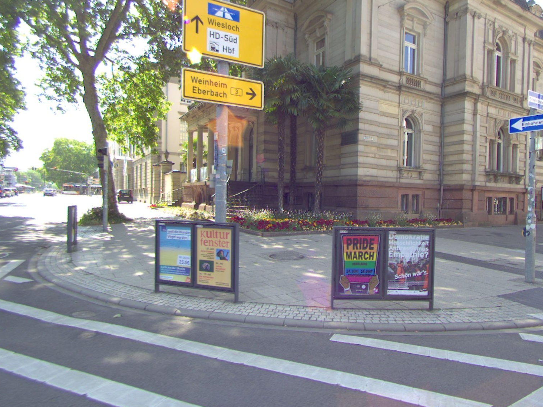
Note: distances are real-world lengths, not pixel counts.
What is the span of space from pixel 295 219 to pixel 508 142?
15.0m

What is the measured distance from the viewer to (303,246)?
9.51 metres

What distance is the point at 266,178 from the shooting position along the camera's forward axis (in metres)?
19.9

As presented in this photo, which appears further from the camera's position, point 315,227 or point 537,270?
point 315,227

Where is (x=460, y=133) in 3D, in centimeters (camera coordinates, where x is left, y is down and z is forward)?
(-985, -351, 1805)

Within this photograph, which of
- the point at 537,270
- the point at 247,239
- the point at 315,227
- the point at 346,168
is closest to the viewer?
the point at 537,270

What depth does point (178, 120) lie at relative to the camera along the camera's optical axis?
4020cm

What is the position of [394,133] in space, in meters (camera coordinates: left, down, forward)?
(-6.12, -3.33, 17.29)

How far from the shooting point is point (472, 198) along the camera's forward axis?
18.3 meters

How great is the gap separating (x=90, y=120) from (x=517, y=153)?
23.8 meters

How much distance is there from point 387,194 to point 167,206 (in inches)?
550

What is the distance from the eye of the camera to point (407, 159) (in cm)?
1869

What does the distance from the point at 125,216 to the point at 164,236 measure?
1348 cm

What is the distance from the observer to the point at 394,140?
17332mm

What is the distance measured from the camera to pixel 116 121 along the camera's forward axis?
22.7 metres

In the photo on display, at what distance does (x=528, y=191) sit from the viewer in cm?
2406

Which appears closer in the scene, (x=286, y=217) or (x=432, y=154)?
(x=286, y=217)

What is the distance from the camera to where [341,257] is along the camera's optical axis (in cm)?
489

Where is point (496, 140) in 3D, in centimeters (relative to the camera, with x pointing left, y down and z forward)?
(-1335, -358, 2040)

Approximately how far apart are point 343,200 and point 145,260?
1083cm

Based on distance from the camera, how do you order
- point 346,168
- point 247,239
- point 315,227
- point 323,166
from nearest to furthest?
point 247,239
point 315,227
point 346,168
point 323,166

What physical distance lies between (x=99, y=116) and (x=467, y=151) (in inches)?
747

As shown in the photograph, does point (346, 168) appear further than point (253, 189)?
No
